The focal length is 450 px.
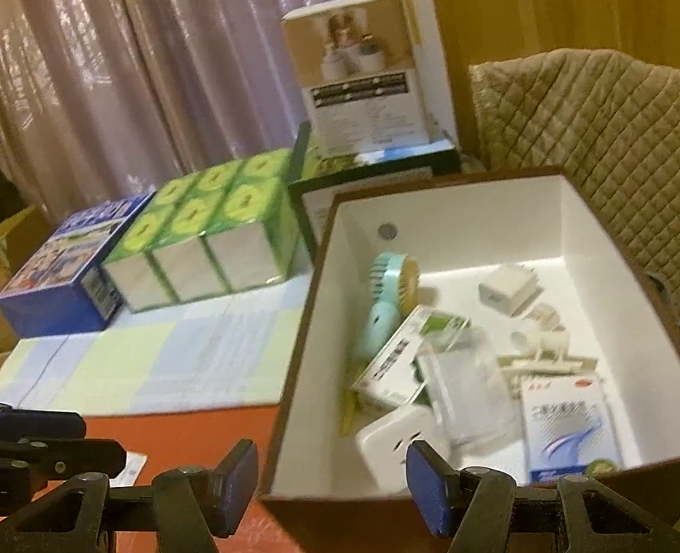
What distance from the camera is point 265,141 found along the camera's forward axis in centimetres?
159.2

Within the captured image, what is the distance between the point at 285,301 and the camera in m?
0.540

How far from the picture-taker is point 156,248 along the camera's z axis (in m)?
0.547

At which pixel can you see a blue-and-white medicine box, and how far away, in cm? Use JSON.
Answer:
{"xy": [569, 432], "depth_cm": 26.2}

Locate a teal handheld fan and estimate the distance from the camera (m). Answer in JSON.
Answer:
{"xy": [388, 297], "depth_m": 0.428}

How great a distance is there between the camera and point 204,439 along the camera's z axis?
0.393 m

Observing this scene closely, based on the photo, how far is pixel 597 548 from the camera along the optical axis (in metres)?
0.054

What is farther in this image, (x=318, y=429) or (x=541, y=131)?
(x=541, y=131)

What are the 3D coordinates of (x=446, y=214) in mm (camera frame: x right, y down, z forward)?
(112, -67, 466)

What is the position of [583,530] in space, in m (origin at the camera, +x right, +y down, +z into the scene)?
(0.042, 0.041, 0.059)

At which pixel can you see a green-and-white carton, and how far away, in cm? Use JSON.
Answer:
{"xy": [412, 353], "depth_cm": 37.5}

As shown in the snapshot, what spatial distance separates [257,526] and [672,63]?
888 mm

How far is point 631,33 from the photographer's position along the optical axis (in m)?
0.546

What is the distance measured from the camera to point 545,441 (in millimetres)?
262

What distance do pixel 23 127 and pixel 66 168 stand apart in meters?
0.296

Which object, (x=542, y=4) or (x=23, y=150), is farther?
(x=23, y=150)

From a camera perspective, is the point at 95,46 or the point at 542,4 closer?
the point at 542,4

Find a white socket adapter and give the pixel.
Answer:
(394, 443)

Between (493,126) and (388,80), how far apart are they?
230 millimetres

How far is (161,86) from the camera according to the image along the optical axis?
1384 mm

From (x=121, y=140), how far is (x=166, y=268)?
130.5 cm
